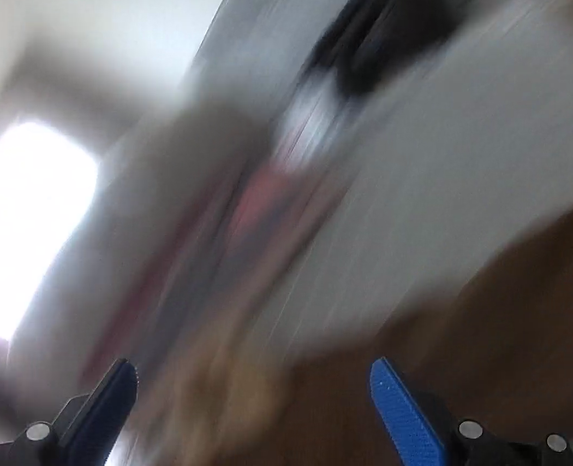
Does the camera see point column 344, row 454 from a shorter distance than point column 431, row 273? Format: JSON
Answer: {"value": true}
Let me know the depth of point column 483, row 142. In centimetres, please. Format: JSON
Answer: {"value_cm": 44.3}
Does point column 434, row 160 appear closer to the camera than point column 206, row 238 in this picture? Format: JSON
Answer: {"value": true}
